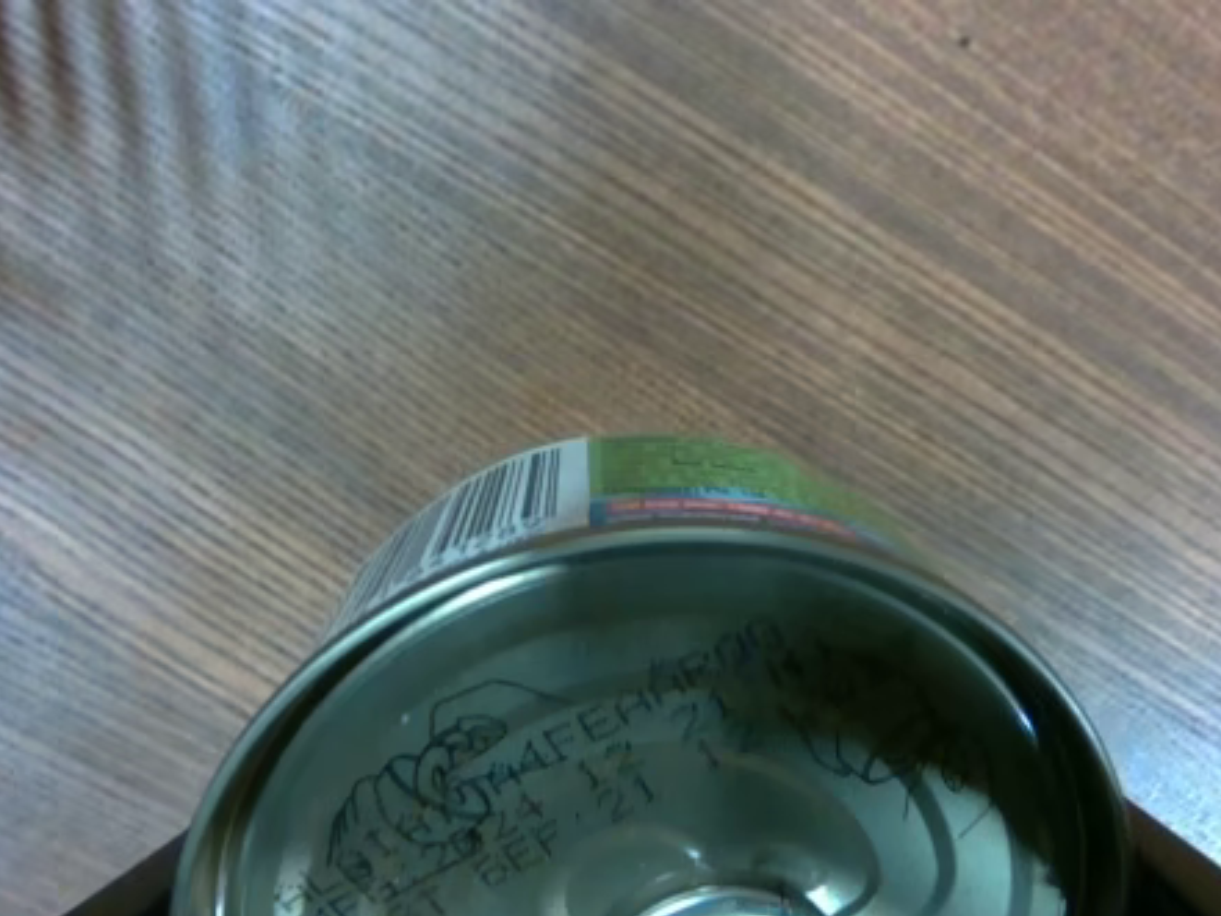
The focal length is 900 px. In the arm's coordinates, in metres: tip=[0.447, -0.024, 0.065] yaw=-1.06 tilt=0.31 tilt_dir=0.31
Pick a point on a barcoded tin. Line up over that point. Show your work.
Barcoded tin: pixel (663, 756)
Where the gripper would land: (671, 817)
Gap right in the picture ≈ -0.002 m
Gap up in the picture ≈ 0.016 m
Picture right, in the arm's axes = (cos(yaw), sin(yaw)) = (cos(-1.06), sin(-1.06)) = (0.489, -0.872)
Picture up, in the arm's axes = (-sin(yaw), cos(yaw)) = (0.872, 0.489)
Move = gap right × picture right + gap up × picture up = -0.002 × (0.489, -0.872) + 0.016 × (0.872, 0.489) = (0.013, 0.010) m
Goal = tip + move = (0.447, -0.024) + (0.013, 0.010) = (0.460, -0.014) m
Length of the move = √(0.013² + 0.010²) = 0.016 m
Lined up to begin with (within 0.02 m)? 0.016 < 0.02, so yes
